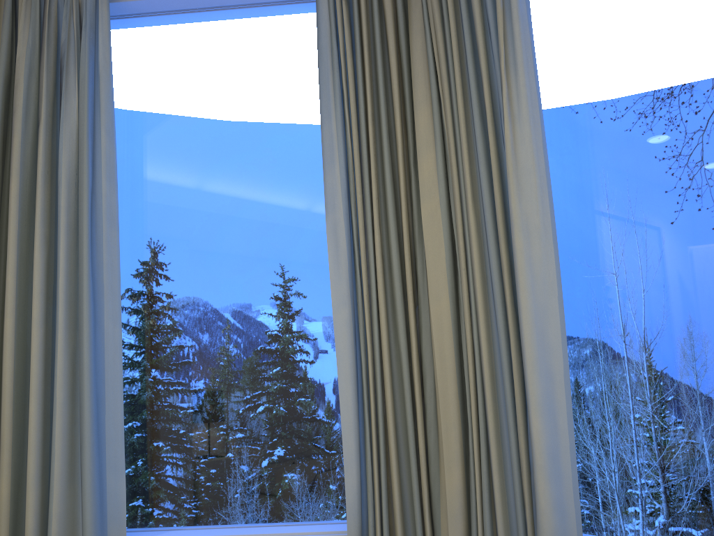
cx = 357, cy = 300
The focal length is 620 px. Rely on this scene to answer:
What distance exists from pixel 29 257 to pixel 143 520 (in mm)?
741

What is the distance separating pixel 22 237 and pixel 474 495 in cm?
128

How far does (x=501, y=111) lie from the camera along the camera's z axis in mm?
1384

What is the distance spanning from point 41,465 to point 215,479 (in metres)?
0.42

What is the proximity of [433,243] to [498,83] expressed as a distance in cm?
39

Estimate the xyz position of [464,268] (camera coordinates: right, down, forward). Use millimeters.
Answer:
(250, -76, 1430)

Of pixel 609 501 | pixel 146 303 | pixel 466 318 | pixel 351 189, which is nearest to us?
pixel 609 501

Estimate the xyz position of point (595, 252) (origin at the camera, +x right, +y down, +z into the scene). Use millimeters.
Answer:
(508, -104, 1319)

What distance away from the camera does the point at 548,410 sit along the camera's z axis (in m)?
1.25

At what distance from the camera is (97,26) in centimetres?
167

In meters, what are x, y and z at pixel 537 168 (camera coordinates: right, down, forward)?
(0.39, -0.28, 1.31)

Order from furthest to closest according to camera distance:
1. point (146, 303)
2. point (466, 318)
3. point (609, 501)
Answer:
point (146, 303) → point (466, 318) → point (609, 501)

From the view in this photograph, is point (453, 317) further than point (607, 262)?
Yes

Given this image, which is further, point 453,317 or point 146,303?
point 146,303

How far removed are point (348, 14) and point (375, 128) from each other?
1.04 ft

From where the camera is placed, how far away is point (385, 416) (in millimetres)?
1517

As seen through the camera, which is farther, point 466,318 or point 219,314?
point 219,314

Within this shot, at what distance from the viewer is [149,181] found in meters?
1.73

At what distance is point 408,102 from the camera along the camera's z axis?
5.20 ft

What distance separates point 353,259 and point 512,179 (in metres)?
0.46

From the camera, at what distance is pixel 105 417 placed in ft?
5.06

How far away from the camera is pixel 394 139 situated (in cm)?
161

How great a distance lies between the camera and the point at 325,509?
158cm
